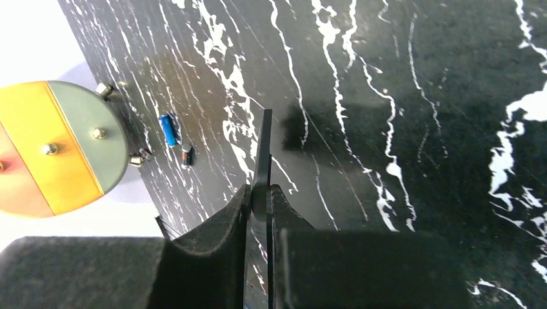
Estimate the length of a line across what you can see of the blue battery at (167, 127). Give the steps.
Physical size ≈ 4.2 cm
Edge pixels: (164, 114), (172, 146)
Size in the image = √((172 - 164)² + (146 - 114)²) = 33 px
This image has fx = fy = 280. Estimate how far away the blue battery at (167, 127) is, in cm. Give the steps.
Distance = focal length × physical size / size in the image = 280 × 4.2 / 33 = 35.6 cm
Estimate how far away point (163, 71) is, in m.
0.30
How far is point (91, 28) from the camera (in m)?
0.48
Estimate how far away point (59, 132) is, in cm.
47.7
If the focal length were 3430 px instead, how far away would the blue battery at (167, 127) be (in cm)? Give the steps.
Distance = focal length × physical size / size in the image = 3430 × 4.2 / 33 = 436.5 cm
